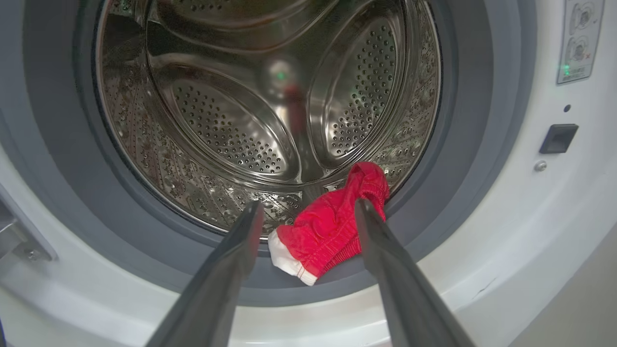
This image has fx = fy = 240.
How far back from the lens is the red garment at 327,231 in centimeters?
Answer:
Approximately 25.6 cm
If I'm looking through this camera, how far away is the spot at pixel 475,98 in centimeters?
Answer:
Approximately 17.2 cm
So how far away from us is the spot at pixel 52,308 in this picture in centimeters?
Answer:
Approximately 19.2 cm
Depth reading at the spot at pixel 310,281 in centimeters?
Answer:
Approximately 23.2 cm
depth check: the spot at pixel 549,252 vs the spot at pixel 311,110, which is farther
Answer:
The spot at pixel 311,110
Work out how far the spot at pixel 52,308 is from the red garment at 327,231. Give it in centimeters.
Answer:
Approximately 26.3 cm
